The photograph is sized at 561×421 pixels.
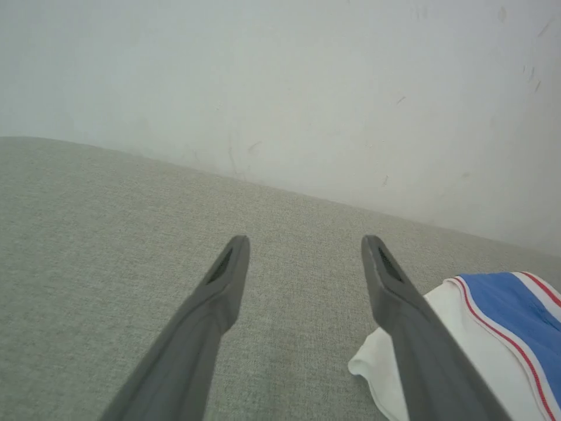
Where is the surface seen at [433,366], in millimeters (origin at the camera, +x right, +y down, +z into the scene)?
(32, 33, 55)

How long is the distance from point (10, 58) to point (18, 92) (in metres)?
0.052

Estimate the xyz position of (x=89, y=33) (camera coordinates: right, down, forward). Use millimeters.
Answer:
(-263, -246, 425)

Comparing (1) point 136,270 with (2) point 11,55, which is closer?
(1) point 136,270

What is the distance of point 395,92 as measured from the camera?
15.69 inches

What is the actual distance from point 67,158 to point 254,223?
226mm

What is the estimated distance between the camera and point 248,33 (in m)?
0.393

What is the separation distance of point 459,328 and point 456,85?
34.1 cm

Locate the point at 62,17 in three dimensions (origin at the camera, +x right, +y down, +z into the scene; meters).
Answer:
(-0.298, -0.264, 0.419)

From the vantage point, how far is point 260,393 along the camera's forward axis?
14.9 cm

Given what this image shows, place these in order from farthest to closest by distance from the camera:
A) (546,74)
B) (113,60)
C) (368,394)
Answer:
1. (113,60)
2. (546,74)
3. (368,394)

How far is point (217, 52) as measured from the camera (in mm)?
413

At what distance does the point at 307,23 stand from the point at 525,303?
0.403 m

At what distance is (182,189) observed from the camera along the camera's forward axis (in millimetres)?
320

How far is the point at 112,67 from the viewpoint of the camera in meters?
0.447

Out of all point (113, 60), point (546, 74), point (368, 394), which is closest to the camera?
point (368, 394)

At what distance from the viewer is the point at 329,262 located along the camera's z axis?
0.249 meters

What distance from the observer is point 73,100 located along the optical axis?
485mm

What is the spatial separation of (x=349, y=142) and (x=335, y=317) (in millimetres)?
322

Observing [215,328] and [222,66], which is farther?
[222,66]

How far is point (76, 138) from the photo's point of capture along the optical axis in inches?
20.59

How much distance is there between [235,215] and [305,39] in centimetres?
26.3
